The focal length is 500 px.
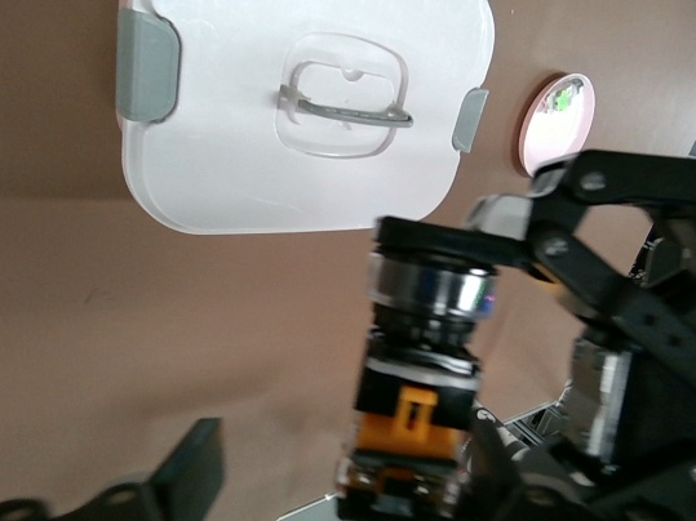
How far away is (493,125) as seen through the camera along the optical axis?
0.77m

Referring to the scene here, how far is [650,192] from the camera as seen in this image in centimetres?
15.8

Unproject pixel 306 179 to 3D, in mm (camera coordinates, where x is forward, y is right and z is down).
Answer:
(429, -34, -69)

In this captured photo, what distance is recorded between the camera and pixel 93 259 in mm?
516

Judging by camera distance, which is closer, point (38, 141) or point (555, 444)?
point (555, 444)

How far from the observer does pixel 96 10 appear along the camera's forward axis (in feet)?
1.39

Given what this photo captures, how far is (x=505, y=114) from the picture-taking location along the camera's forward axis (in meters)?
0.77

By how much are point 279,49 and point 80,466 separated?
552 mm

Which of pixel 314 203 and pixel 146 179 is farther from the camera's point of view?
pixel 314 203

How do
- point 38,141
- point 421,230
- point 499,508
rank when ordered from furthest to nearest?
point 38,141, point 421,230, point 499,508

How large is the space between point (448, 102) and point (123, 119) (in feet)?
0.95

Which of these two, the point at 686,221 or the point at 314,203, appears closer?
the point at 686,221

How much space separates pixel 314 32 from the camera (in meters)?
0.37

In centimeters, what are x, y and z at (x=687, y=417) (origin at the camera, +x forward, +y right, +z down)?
(15.6, 11.2, 5.2)

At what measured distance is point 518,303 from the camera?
108.6cm

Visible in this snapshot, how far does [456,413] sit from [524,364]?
1187 mm

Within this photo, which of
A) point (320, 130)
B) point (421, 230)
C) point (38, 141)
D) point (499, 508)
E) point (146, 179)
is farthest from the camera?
point (38, 141)

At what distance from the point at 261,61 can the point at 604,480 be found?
0.33m

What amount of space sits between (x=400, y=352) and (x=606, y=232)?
1.19 meters

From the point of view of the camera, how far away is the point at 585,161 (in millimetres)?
160

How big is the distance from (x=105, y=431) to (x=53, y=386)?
10.0 centimetres

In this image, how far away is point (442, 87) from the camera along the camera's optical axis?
46.7 centimetres

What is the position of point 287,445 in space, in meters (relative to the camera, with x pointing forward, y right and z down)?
(0.838, -0.100, 0.309)
